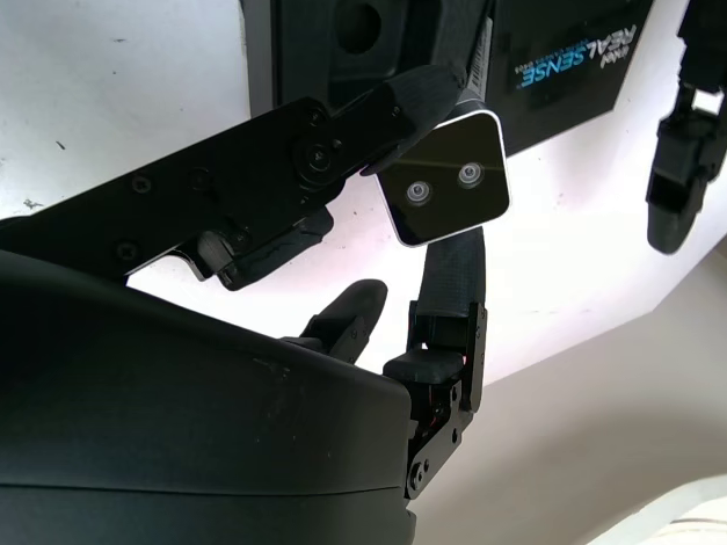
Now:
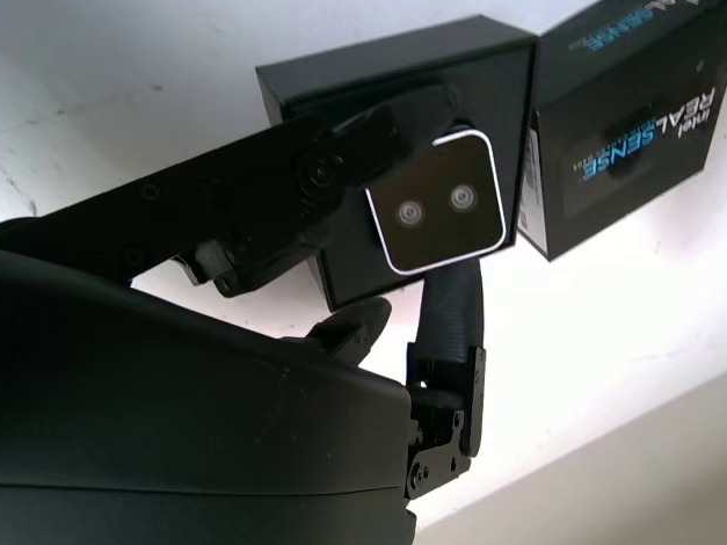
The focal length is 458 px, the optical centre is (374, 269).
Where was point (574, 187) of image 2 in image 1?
[512, 92]
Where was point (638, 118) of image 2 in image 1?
[574, 35]
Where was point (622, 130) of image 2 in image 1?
[559, 43]
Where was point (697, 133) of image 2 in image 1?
[615, 69]
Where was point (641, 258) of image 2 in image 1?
[546, 205]
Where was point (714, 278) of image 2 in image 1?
[598, 242]
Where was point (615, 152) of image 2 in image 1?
[551, 65]
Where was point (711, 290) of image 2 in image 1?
[593, 253]
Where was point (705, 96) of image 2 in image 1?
[627, 32]
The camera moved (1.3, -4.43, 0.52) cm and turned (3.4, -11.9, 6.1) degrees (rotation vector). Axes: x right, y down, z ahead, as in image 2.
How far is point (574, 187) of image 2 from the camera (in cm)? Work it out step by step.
In image 1: (512, 92)
Lens distortion: small
Without the rotation = (512, 92) rotated by (-3.4, 11.9, -6.1) degrees = (599, 90)
Shift in y = 90 - 187 = -97 px
Pixels from centre = 90 - 269 = -179 px
Depth = (focal length × move down - pixels from centre × move ahead) / shift = (458 × (-4.43) - (-179) × 0.52) / (-97) = (-2028.94 - (-93.08)) / (-97) = -1935.86 / (-97) = 20.0 cm
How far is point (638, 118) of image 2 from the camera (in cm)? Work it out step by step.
In image 1: (574, 35)
Lens distortion: small
Without the rotation = (574, 35) rotated by (-3.4, 11.9, -6.1) degrees = (663, 17)
Shift in y = 17 - 118 = -101 px
Pixels from centre = 17 - 269 = -252 px
Depth = (focal length × move down - pixels from centre × move ahead) / shift = (458 × (-4.43) - (-252) × 0.52) / (-101) = (-2028.94 - (-131.04)) / (-101) = -1897.9 / (-101) = 18.8 cm
